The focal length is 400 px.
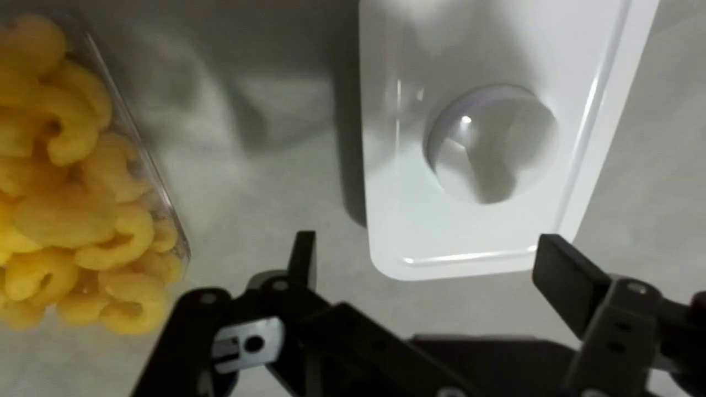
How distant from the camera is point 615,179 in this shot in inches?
9.08

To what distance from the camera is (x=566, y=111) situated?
167mm

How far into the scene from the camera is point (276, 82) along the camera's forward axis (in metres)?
0.187

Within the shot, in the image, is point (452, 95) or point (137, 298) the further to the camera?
point (137, 298)

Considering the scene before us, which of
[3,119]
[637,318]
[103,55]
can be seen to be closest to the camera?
[637,318]

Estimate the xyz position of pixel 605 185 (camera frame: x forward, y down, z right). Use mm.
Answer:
(233, -9, 144)

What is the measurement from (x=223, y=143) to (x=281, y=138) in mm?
29

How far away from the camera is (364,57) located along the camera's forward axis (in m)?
0.150

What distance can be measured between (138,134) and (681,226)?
320 millimetres

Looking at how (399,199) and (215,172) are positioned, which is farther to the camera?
(215,172)

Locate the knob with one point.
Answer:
(493, 149)

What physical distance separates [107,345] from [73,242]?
0.540 ft

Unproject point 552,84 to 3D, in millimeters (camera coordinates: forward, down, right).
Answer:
(160, -46, 78)

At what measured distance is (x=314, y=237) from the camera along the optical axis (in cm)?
14.7

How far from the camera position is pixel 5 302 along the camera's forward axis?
0.193 metres

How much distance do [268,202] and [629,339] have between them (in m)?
0.179

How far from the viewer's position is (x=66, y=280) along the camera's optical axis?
0.204 m

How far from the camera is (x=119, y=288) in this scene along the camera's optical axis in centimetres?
19.1
